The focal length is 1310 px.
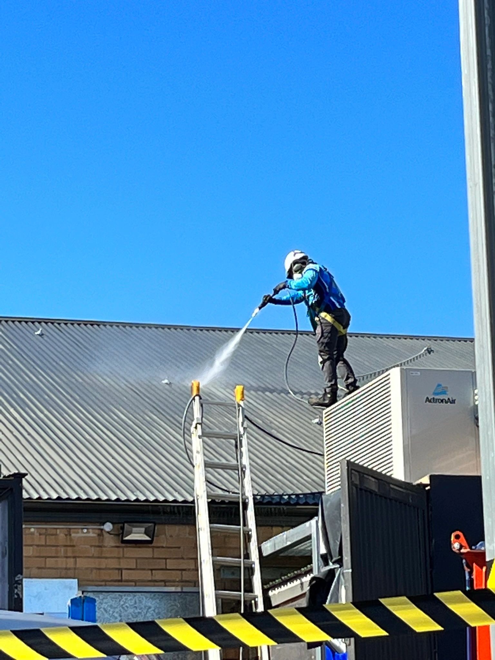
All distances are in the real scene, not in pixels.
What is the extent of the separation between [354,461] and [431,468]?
768 millimetres

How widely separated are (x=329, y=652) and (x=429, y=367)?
8.90 m

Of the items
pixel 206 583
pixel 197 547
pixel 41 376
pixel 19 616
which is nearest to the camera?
pixel 19 616

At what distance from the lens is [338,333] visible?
45.4 feet

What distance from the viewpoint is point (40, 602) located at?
42.5 feet

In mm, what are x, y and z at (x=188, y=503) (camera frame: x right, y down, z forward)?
(-609, 1799, 13547)

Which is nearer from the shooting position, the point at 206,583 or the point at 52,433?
the point at 206,583

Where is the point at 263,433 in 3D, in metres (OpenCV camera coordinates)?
(0.20, 1.25, 15.70)

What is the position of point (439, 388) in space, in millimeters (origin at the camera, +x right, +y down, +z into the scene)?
(1399, 424, 9539)

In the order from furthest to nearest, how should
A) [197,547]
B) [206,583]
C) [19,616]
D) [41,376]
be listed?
[41,376]
[197,547]
[206,583]
[19,616]

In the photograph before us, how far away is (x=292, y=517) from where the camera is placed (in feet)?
45.7

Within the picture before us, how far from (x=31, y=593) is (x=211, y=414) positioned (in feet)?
11.5

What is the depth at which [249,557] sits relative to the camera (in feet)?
45.9

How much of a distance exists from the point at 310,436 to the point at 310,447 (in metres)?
0.34

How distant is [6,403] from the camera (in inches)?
603

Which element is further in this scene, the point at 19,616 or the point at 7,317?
the point at 7,317

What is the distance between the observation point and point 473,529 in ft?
28.6

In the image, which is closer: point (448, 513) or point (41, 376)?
point (448, 513)

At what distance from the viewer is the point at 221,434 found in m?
11.2

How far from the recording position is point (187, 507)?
13.7 m

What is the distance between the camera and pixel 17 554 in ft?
32.8

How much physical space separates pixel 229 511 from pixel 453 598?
371 inches

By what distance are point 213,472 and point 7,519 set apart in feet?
14.4
